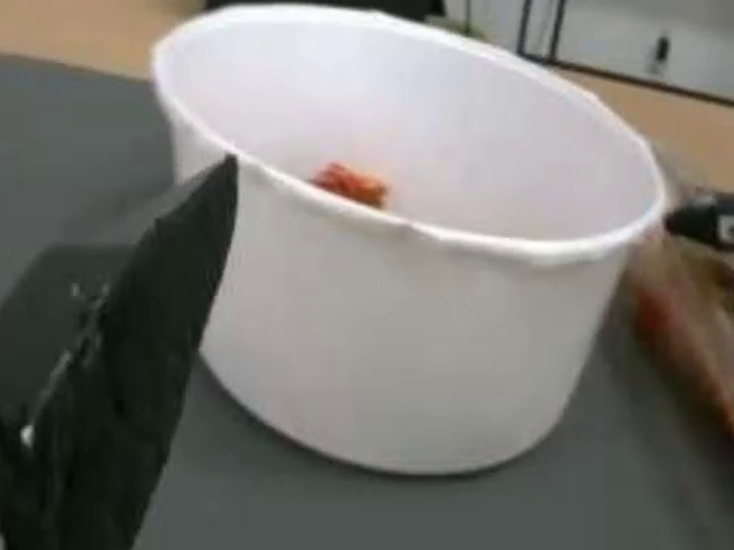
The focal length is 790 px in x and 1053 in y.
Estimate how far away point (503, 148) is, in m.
0.444
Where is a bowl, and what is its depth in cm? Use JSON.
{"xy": [413, 238], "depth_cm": 26.2}
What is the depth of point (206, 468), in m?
0.298
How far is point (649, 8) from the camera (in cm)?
312.5
